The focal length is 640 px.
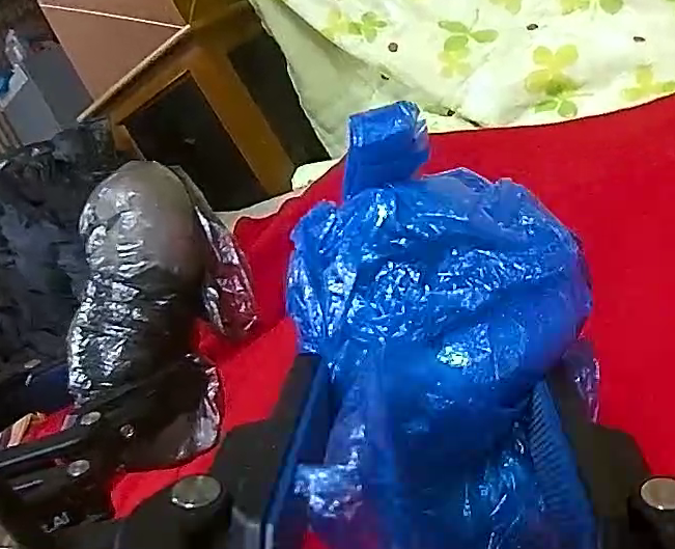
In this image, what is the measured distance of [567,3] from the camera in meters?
0.930

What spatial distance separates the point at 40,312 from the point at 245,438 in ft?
3.034

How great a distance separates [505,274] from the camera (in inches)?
4.16

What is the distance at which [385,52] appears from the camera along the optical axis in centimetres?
105.8

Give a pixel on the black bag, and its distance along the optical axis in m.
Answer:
(140, 290), 0.299 m

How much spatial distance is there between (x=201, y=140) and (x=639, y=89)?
88.4 cm

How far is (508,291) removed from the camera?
4.12 inches

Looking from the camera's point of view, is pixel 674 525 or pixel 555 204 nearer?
pixel 674 525

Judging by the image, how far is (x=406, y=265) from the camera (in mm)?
107

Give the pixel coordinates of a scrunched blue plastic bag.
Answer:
[442,330]

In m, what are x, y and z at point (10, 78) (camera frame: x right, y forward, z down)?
(-2.466, 4.090, -1.352)

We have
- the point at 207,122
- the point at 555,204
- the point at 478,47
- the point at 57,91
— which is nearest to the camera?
the point at 555,204

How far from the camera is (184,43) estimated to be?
3.861ft

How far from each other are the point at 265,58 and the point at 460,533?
51.93 inches

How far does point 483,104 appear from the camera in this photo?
38.81 inches

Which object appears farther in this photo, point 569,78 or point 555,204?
point 569,78

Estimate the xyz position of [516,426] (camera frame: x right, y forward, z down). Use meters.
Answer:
(0.031, 0.106, 0.027)

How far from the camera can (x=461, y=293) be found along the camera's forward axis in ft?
0.342

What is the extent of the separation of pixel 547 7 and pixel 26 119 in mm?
4100
